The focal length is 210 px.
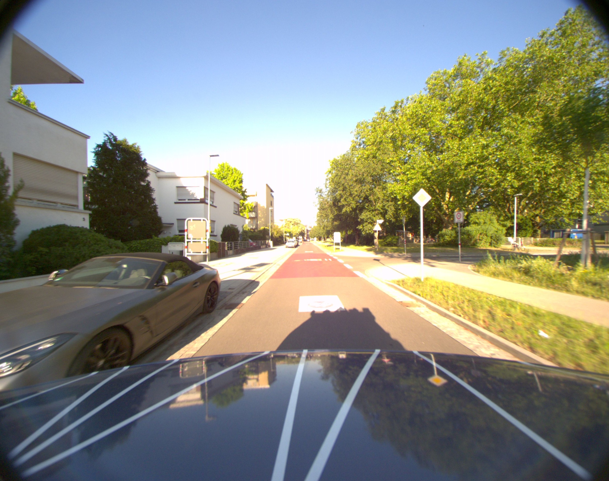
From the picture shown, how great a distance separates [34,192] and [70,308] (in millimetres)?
9023

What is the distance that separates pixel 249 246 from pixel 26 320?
2660 cm

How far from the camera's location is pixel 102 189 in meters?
12.6

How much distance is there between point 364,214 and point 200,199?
1703cm

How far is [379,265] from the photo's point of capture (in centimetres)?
1203

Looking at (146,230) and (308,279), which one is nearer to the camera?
(308,279)

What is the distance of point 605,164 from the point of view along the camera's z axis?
18.0 m

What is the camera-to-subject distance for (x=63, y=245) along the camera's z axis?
7.13m

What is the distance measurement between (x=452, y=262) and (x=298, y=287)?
9.37 m

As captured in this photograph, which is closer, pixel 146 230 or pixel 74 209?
pixel 74 209

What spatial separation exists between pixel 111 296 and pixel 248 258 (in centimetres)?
1477

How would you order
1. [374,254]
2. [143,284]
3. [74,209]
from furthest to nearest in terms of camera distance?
[374,254] > [74,209] > [143,284]

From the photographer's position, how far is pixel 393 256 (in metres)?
16.8

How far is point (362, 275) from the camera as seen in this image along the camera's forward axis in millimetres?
8874

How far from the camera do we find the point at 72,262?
22.2 feet

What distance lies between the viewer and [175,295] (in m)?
3.53

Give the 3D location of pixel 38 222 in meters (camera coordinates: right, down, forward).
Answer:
(-9.56, -0.73, 7.65)

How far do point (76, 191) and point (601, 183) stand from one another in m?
36.5

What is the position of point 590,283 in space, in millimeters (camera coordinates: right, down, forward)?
(7346, 1044, 5512)

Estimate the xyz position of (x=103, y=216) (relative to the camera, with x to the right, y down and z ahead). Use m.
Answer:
(-11.95, -1.58, 12.61)

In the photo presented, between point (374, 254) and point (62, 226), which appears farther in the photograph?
point (374, 254)

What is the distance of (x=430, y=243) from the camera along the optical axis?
86.1 feet

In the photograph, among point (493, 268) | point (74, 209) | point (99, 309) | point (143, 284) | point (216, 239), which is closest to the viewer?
point (99, 309)
